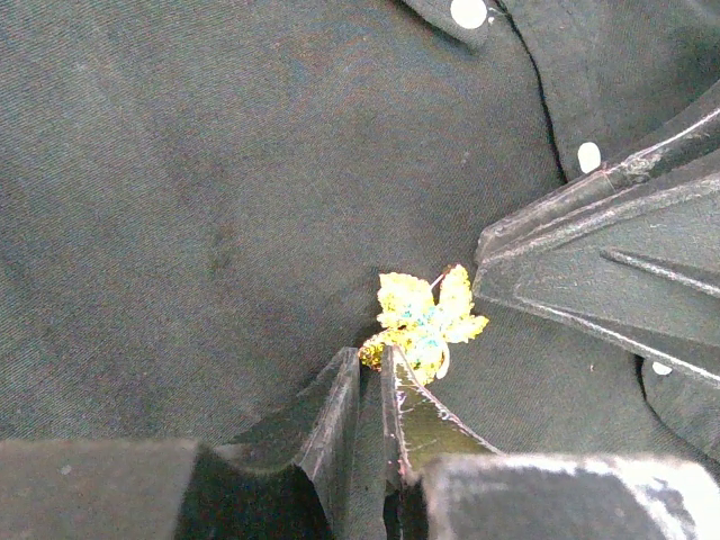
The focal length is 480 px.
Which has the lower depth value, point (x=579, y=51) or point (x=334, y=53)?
point (x=334, y=53)
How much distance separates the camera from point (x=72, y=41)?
roughly 10.8 cm
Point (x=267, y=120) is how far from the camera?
roughly 13.1 cm
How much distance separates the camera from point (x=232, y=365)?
roughly 13.0 cm
